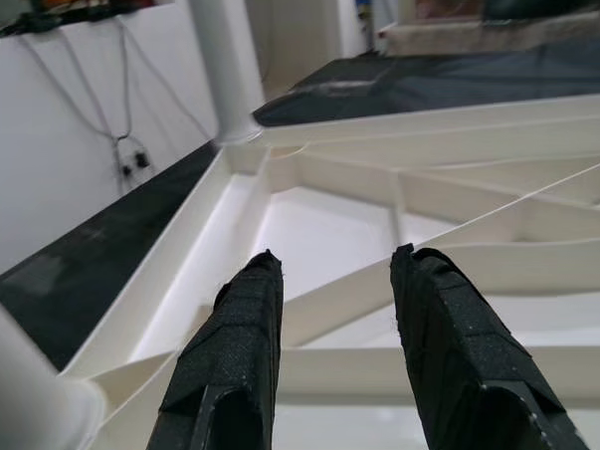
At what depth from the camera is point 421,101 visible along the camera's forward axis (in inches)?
20.41

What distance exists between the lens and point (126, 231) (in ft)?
1.10

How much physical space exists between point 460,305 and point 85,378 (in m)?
0.18

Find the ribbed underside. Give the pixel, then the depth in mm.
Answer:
[382, 236], 265 mm

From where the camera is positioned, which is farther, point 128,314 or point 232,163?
point 232,163

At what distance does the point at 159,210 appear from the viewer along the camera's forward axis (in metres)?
0.36

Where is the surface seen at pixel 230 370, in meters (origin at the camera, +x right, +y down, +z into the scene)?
(-0.011, 0.022, 0.062)

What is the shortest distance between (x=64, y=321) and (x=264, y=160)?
195mm

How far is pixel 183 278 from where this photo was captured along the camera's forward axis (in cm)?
28.7

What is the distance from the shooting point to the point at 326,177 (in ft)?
1.10

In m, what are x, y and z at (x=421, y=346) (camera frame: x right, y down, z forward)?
(0.025, 0.025, 0.081)

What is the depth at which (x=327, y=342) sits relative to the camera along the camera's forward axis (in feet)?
0.62

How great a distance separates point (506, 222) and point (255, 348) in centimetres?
20.0

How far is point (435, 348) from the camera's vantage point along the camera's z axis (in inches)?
2.92

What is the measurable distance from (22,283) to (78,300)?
67 millimetres

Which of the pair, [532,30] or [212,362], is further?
[532,30]

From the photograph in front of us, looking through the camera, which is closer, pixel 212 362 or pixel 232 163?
pixel 212 362

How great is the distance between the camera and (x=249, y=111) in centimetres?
41.5
